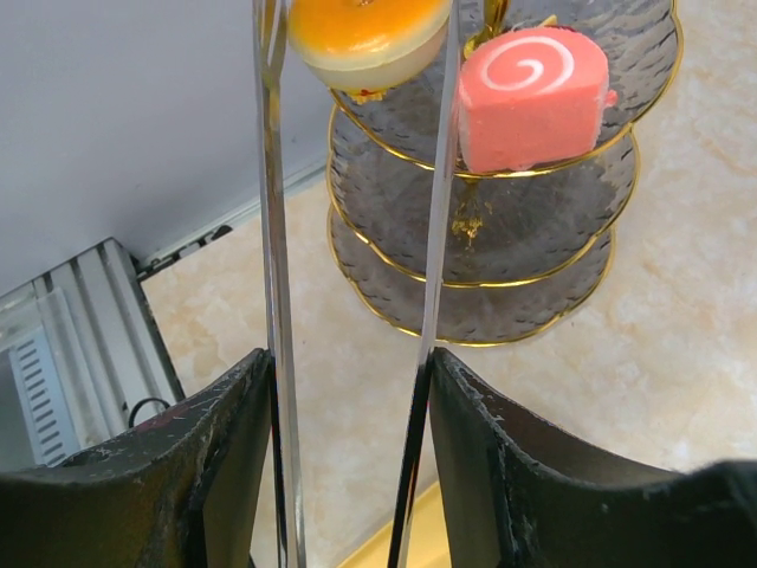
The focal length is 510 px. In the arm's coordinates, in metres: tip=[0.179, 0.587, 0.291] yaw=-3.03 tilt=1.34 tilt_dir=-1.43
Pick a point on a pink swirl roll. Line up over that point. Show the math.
Pink swirl roll: pixel (531, 99)
Where the gripper would land: (404, 475)
Gap right in the picture ≈ 0.066 m
Gap up in the picture ≈ 0.099 m
Picture right, in the arm's axes = (cos(yaw), sin(yaw)) = (cos(-3.03), sin(-3.03)) = (-0.994, -0.111)
Picture up, in the arm's axes = (-sin(yaw), cos(yaw)) = (0.111, -0.994)
Move = gap right × picture right + gap up × picture up = 0.066 × (-0.994, -0.111) + 0.099 × (0.111, -0.994) = (-0.055, -0.106) m
Target = tip + move = (0.179, 0.587) + (-0.055, -0.106) = (0.124, 0.481) m
Length of the move = √((-0.055)² + (-0.106)²) = 0.119 m
Lined up already (within 0.02 m)? 0.119 ≥ 0.02, so no
